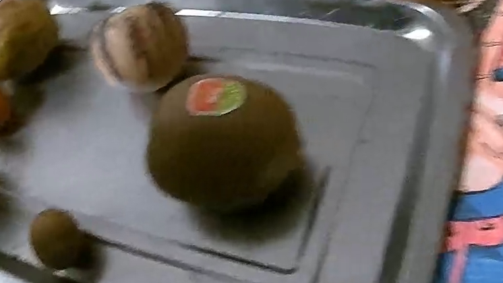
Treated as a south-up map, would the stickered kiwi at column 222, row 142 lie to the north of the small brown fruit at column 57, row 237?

no

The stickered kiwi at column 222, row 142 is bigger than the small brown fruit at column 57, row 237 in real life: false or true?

true

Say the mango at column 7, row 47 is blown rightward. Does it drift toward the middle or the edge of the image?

the middle

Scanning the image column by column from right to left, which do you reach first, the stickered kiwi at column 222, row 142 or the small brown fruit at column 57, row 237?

the stickered kiwi

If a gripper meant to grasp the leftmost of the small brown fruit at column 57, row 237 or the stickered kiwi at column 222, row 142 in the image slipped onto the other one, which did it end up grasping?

the stickered kiwi

